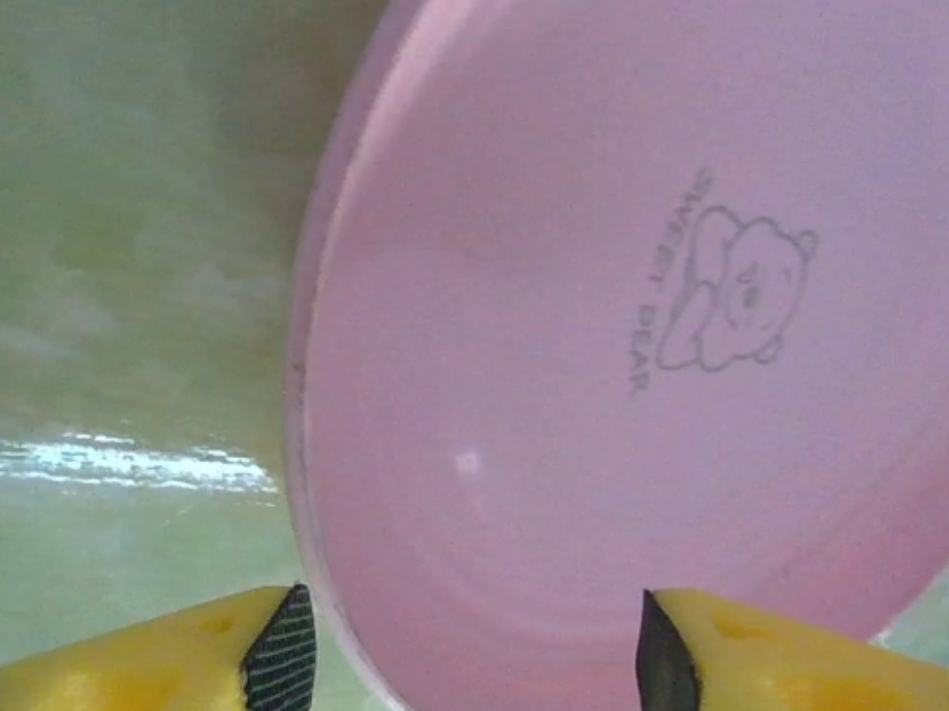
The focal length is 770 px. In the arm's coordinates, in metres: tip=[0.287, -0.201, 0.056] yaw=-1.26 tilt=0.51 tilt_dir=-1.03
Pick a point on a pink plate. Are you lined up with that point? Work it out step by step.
Pink plate: pixel (692, 285)
Going straight down, the gripper lands at: (363, 436)
Offset right in the picture ≈ 0.072 m
Offset up in the picture ≈ 0.015 m
Picture right, in the arm's axes = (cos(yaw), sin(yaw)) = (cos(-1.26), sin(-1.26)) = (0.306, -0.952)
Picture up, in the arm's axes = (-sin(yaw), cos(yaw)) = (0.952, 0.306)
Move = offset right × picture right + offset up × picture up = 0.072 × (0.306, -0.952) + 0.015 × (0.952, 0.306) = (0.036, -0.064) m
Target = tip + move = (0.287, -0.201) + (0.036, -0.064) = (0.323, -0.265) m
Distance to move = √(0.036² + (-0.064)²) = 0.073 m
Lined up (within 0.02 m)? 0.073 ≥ 0.02, so no
